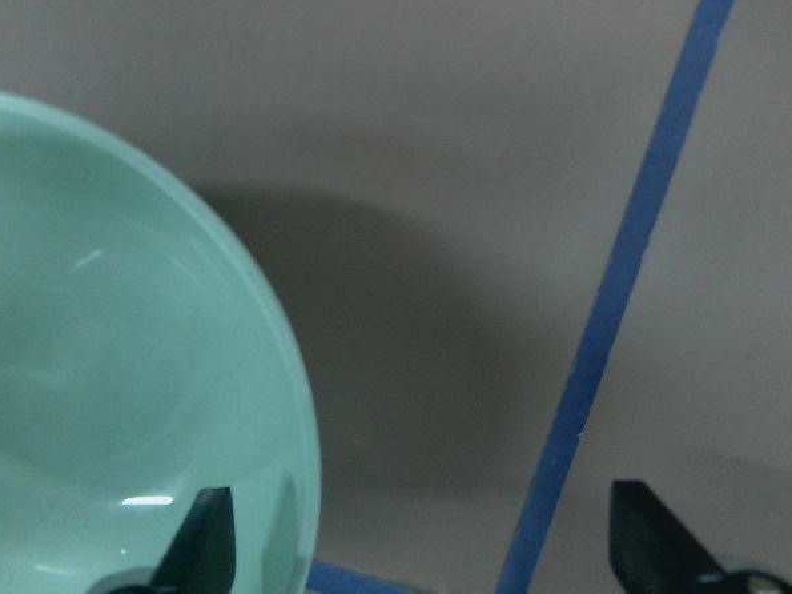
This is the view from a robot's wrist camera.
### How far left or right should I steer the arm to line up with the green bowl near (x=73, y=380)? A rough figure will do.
Left 10 centimetres

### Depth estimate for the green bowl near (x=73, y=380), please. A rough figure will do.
Roughly 18 centimetres

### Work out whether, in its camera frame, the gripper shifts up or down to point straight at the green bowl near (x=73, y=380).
Up

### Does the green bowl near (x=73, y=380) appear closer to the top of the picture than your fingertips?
Yes

